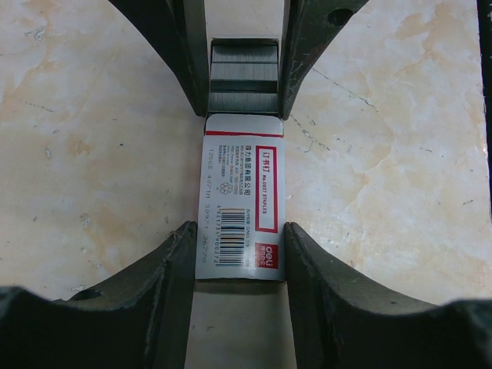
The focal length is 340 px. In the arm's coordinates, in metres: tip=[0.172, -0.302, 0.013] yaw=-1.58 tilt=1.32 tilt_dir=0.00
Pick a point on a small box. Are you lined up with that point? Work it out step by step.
Small box: pixel (242, 171)
Where the gripper would land if lowered vertically: (240, 231)
Error right in the picture ≈ 0.002 m
Error up in the picture ≈ 0.025 m
Picture right, in the arm's axes = (cos(yaw), sin(yaw)) = (cos(-1.58), sin(-1.58)) = (-0.009, -1.000)
Picture up, in the arm's axes = (-sin(yaw), cos(yaw)) = (1.000, -0.009)
Move = error right × picture right + error up × picture up = 0.002 × (-0.009, -1.000) + 0.025 × (1.000, -0.009) = (0.025, -0.002) m
New position = tip + move = (0.172, -0.302) + (0.025, -0.002) = (0.197, -0.304) m
Distance to move = √(0.025² + (-0.002)²) = 0.025 m
Lined up (within 0.02 m)? 0.025 ≥ 0.02, so no
